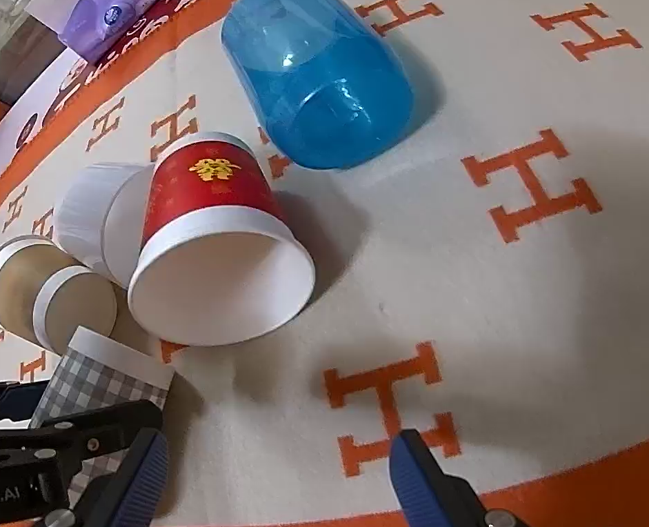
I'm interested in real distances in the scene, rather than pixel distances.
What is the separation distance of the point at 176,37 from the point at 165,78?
0.209ft

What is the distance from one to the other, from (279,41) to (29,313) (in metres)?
0.194

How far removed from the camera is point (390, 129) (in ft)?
0.580

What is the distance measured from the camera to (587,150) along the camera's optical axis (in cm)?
15.0

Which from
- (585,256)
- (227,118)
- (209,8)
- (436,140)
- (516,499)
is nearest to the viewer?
(516,499)

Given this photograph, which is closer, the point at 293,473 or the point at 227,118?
the point at 293,473

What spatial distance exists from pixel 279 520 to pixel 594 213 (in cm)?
17.5

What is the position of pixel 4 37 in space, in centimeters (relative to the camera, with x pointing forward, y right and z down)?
(52.6, -55.6, -44.9)

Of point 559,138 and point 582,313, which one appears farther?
point 559,138

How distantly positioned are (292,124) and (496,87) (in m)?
0.101

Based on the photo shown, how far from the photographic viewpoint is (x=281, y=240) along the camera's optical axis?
0.461 ft

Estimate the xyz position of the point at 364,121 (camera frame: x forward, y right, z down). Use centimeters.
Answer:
(16.9, 1.7, -5.9)

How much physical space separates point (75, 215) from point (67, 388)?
0.327 feet

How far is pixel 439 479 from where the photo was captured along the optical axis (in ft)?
0.288

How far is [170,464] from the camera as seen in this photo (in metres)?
0.178

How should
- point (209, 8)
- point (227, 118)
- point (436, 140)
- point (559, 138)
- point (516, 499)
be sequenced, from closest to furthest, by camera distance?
point (516, 499) < point (559, 138) < point (436, 140) < point (227, 118) < point (209, 8)

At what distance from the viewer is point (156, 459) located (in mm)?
98

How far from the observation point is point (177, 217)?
0.139 m

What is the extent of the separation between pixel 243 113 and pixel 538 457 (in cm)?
23.7

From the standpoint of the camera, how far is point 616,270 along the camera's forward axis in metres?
0.130

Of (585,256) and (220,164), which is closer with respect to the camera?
(585,256)

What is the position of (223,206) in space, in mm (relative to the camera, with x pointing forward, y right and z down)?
(140, -34, -20)

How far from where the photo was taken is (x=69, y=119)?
0.397 meters
